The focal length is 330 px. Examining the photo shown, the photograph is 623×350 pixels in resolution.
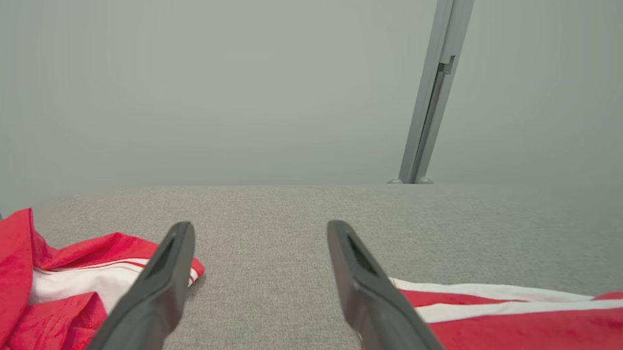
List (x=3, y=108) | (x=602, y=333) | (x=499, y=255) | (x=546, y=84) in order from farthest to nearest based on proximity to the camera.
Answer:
(x=546, y=84), (x=3, y=108), (x=499, y=255), (x=602, y=333)

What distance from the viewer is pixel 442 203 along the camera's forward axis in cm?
42.4

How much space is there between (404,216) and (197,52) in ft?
1.614

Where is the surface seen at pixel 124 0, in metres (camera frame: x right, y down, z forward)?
(-0.330, -0.312, 0.577)

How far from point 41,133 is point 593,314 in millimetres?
880

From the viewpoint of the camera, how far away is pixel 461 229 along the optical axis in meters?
0.365

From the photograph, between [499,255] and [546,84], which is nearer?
[499,255]

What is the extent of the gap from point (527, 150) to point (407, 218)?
0.592 metres

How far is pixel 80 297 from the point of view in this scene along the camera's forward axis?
205mm

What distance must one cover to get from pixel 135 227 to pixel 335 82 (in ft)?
1.611

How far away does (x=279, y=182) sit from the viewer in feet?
2.514

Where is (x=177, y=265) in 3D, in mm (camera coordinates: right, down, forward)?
(-34, 23, 79)

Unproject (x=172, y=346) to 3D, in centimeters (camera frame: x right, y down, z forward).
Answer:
(-9.2, 11.5, 20.3)

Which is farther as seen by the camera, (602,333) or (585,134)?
(585,134)

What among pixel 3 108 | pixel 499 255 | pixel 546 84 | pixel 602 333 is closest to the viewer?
pixel 602 333

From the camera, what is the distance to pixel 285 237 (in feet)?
1.077

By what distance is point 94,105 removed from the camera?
639 millimetres

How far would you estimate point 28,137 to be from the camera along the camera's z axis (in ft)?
2.105

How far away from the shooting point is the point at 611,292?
0.886ft

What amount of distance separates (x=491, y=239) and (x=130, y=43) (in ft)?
2.150

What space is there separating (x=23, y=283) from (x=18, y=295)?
0.011 meters

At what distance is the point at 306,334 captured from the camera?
0.731 feet

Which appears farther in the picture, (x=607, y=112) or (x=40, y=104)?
(x=607, y=112)
